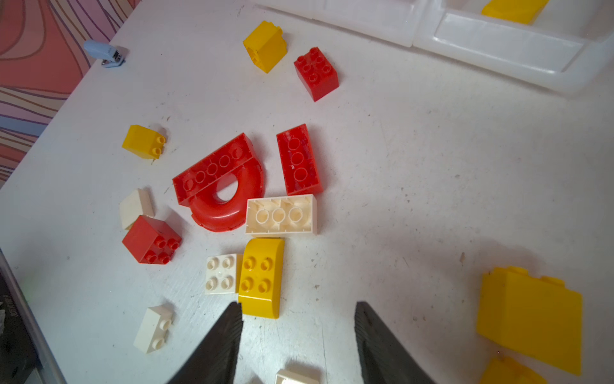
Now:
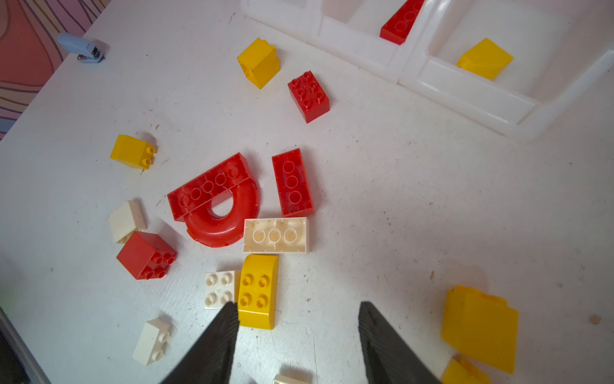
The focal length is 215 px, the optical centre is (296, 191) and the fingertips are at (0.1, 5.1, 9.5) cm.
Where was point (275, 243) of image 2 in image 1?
[279, 223]
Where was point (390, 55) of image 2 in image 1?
[402, 17]
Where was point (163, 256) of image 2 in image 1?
[167, 240]
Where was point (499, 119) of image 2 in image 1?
[538, 69]
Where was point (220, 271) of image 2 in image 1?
[222, 255]
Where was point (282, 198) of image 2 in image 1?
[287, 176]
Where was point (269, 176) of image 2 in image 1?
[275, 157]
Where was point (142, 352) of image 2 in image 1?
[142, 339]
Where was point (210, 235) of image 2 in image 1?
[214, 219]
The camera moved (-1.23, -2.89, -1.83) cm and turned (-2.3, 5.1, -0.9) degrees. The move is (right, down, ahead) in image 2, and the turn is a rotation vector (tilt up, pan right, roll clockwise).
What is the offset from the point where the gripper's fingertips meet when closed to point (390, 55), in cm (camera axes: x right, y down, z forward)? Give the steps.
In image 1: (402, 17)
Lens distortion: small
Corrected for the turn = (402, 17) rotated by (2.3, -5.1, 0.9) degrees = (385, 11)
Disparity in y = 11 - 55 = -44 px
Pixels from centre = 11 - 191 = -180 px
Depth = (focal length * move down - pixels from centre * move ahead) / disparity = (215 * (-2.89) - (-180) * (-1.83)) / (-44) = (-621.35 - 329.4) / (-44) = -950.75 / (-44) = 21.6 cm
Right of the camera ~ 9.5 cm
Down from the camera ~ -12.7 cm
Offset = (right, down, depth) - fingertips = (9.5, -12.7, 21.6) - (0.1, 5.1, 9.5) = (9.4, -17.8, 12.1) cm
Would closing now pinch that exact spot? no
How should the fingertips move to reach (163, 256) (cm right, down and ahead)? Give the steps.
In image 1: (167, 240)
Lens distortion: small, but non-square pixels can throw off triangulation
Depth by eye ~ 24.0 cm
Right of the camera ~ -14.8 cm
Down from the camera ~ 6.7 cm
Offset = (right, down, depth) - fingertips = (-14.8, 6.7, 24.0) - (0.1, 5.1, 9.5) = (-14.9, 1.6, 14.5) cm
Would closing now pinch that exact spot? no
